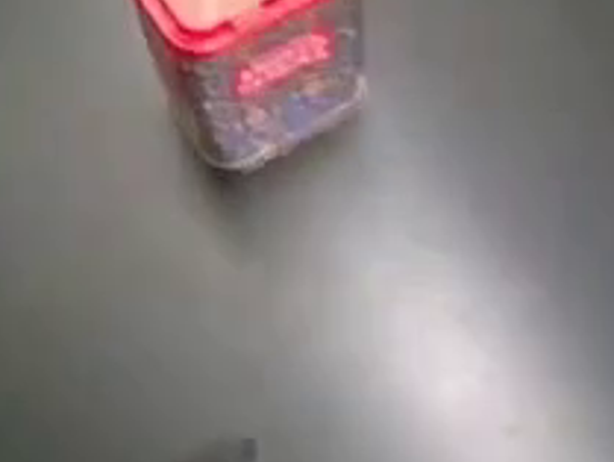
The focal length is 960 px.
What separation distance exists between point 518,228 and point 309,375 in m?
0.09

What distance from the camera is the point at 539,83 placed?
0.36 meters

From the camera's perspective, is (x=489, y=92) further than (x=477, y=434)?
Yes

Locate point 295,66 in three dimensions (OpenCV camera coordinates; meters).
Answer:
(-0.002, -0.053, 0.317)

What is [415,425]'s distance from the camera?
1.032 feet

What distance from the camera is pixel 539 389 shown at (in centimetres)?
31.7

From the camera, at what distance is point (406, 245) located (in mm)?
340

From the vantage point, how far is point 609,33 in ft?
1.22

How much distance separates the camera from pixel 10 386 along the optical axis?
325mm

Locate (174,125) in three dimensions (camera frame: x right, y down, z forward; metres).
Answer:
(-0.046, -0.038, 0.361)

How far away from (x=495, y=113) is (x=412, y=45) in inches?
1.65

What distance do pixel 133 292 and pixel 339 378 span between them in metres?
0.08

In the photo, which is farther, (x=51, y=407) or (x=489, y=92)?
(x=489, y=92)

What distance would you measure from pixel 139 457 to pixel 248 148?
111mm

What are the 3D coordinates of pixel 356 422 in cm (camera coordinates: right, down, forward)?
(1.7, 6.4, 31.6)

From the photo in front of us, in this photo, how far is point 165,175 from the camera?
0.35m

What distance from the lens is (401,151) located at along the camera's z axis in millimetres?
354

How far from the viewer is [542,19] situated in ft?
1.23

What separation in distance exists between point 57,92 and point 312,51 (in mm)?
106

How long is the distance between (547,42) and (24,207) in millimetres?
204

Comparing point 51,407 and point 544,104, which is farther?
point 544,104
